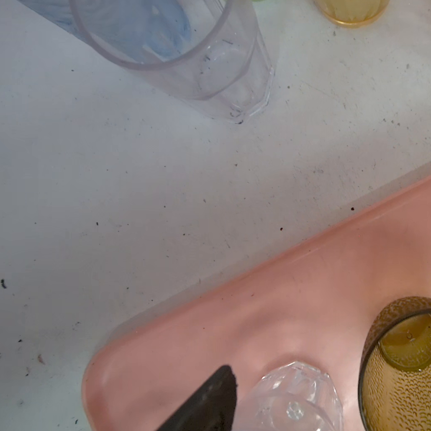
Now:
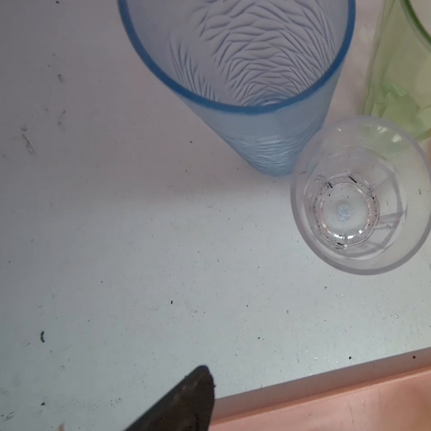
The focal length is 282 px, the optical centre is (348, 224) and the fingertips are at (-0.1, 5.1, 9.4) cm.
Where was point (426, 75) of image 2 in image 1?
out of view
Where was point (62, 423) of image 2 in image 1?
[39, 354]
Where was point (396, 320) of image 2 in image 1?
[322, 175]
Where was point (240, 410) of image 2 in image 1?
[183, 306]
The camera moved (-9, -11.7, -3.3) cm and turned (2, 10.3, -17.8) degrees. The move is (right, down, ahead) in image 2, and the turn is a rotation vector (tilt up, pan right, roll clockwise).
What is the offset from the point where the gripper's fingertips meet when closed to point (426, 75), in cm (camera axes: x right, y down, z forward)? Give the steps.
Same point in image 1: out of view, so can't triangulate
Estimated depth ≈ 13.0 cm
Right of the camera ≈ 3.6 cm
Down from the camera ≈ -6.4 cm
Offset = (right, down, depth) - fingertips = (3.6, -6.4, 13.0) - (-0.1, 5.1, 9.4) = (3.7, -11.5, 3.6) cm
Between the fingers? no
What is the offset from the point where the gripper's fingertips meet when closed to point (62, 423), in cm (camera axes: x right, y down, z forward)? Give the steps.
Same point in image 1: (39, 354)
Lens distortion: small
Corrected for the turn = (39, 354) rotated by (-2, -10.3, 17.8) degrees = (-146, 264)
Shift in x = -146 - 62 = -208 px
Pixels from centre = -146 - 348 = -494 px
Depth = (focal length * move right - pixels from centre * move ahead) / shift = (282 * (-9) - (-494) * (-3.3)) / (-208) = (-2538 - 1630.2) / (-208) = -4168.2 / (-208) = 20.0 cm
Right of the camera ≈ -20.4 cm
Down from the camera ≈ 13.2 cm
Offset = (right, down, depth) - fingertips = (-20.4, 13.2, 20.0) - (-0.1, 5.1, 9.4) = (-20.3, 8.1, 10.6) cm
Between the fingers? no
